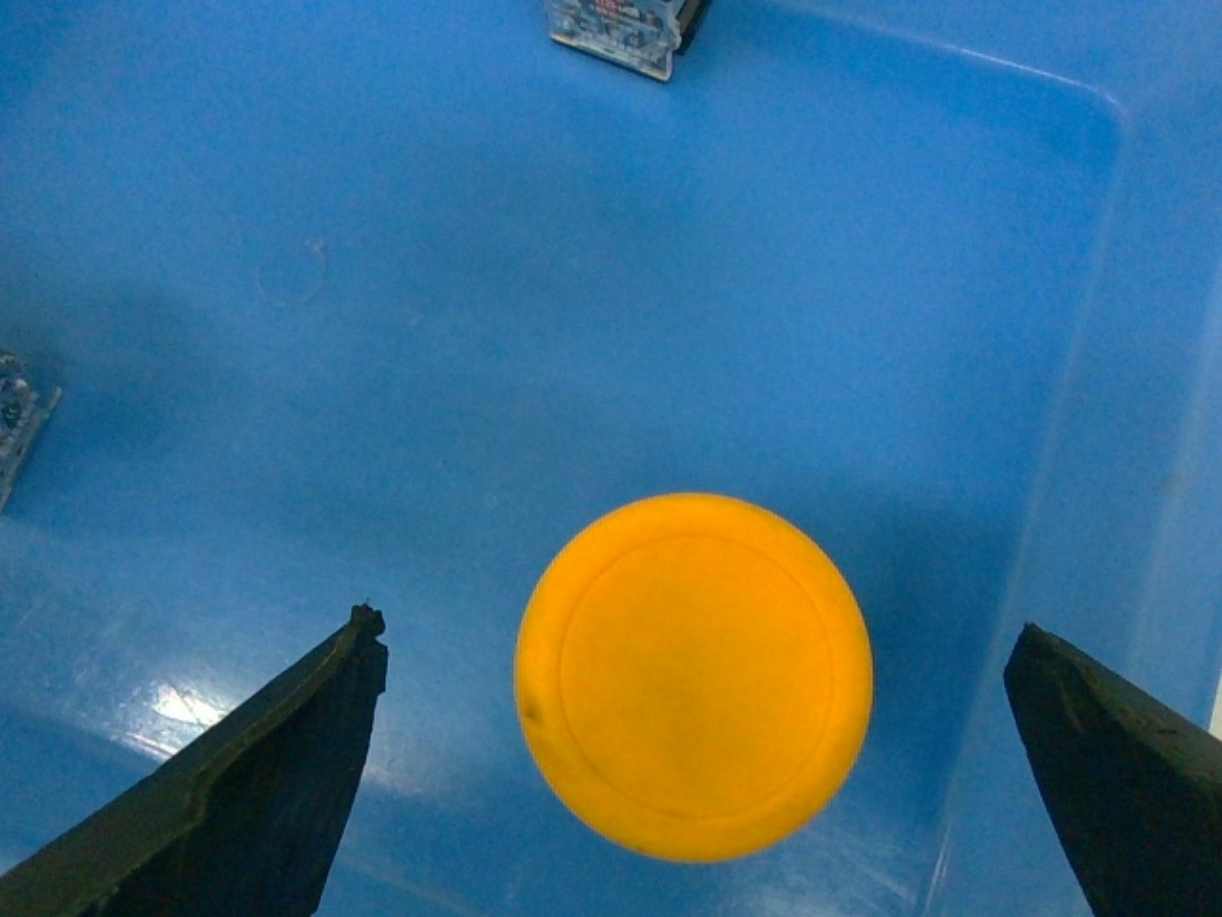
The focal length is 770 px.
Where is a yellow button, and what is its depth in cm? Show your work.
Location: (694, 673)
Edge pixels: (695, 493), (695, 860)
Size in pixels = 860 - 493 = 367 px
Physical size ≈ 3.7 cm
Distance from the camera = focal length * physical size / size in pixels = 770 * 3.7 / 367 = 7.8 cm
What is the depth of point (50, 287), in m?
0.175
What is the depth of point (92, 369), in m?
0.170
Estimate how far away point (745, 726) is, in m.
0.078
